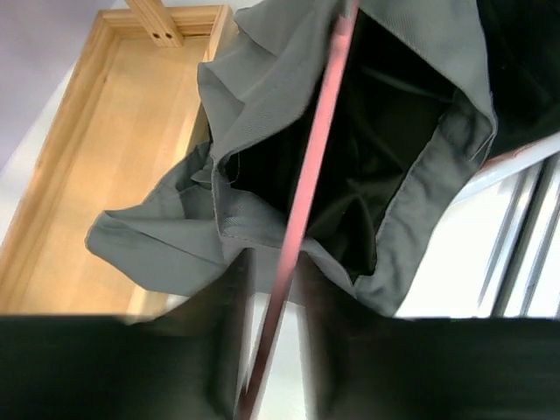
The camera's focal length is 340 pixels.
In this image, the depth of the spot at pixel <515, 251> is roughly 0.361 metres.
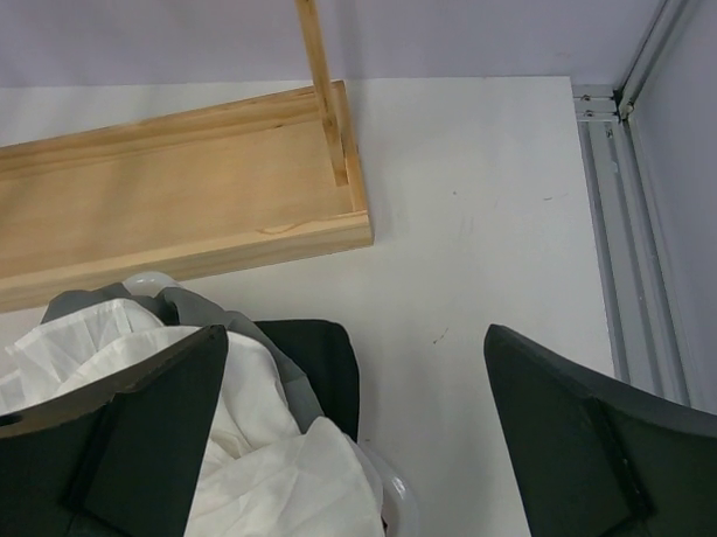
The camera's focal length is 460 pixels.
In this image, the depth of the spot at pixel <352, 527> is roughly 0.256 metres.
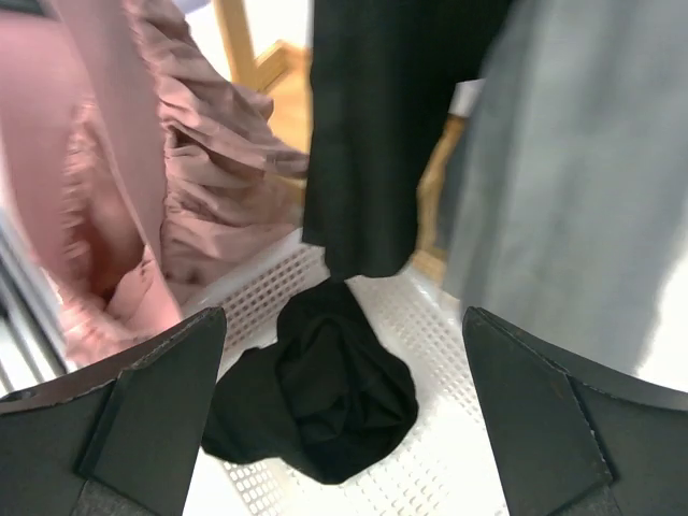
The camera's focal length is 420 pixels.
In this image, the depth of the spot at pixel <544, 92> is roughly 0.176 metres.
